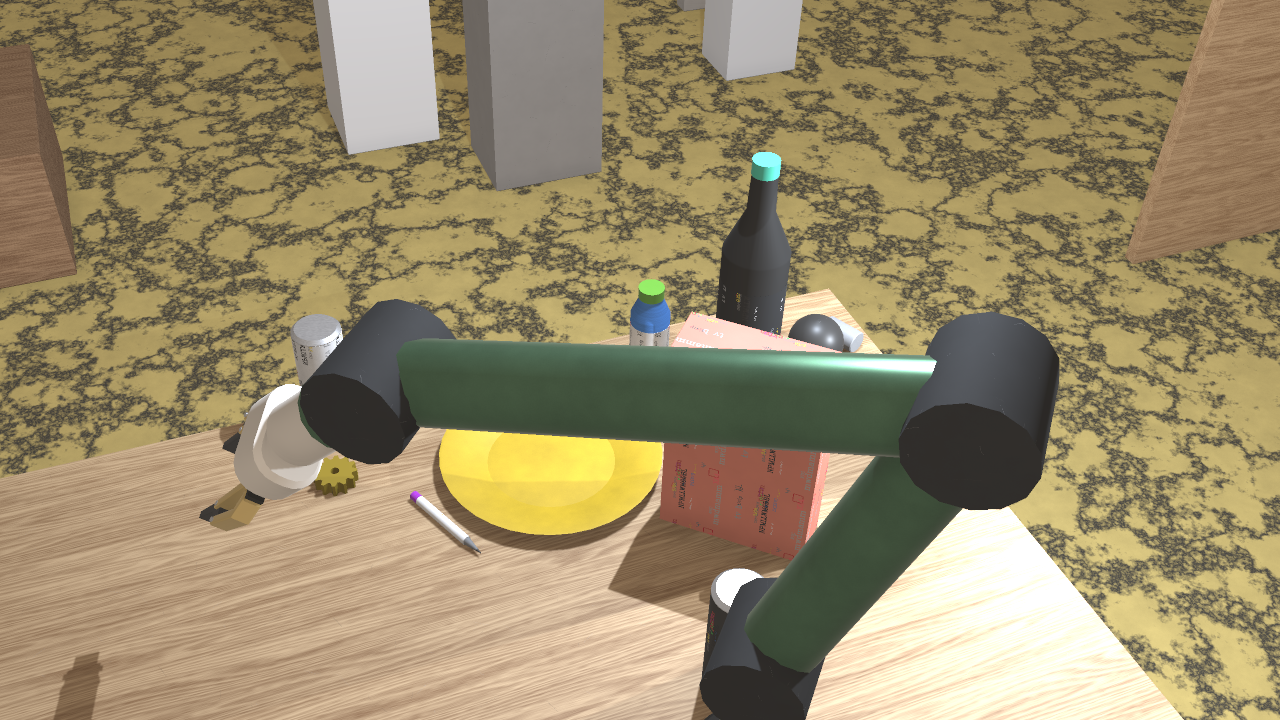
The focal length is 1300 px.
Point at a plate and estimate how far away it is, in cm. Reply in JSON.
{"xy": [547, 478], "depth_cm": 140.2}
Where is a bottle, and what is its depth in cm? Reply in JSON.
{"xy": [756, 256], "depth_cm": 139.1}
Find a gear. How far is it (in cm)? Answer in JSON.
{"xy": [336, 476], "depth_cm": 137.9}
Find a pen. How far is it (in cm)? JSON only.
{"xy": [443, 520], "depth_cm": 134.4}
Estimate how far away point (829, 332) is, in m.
1.52
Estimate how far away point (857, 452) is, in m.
0.82
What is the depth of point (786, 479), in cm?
126.1
